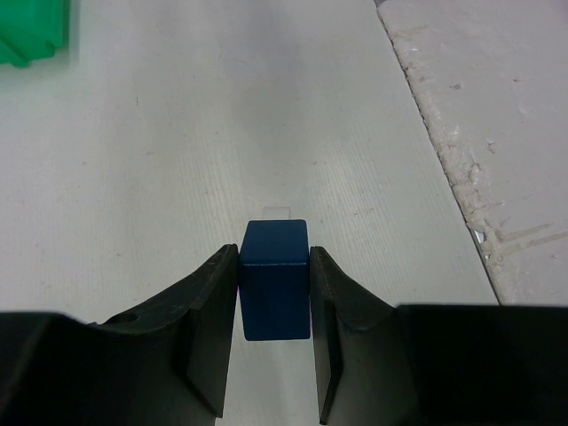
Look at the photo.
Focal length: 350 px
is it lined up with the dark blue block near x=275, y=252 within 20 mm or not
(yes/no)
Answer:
yes
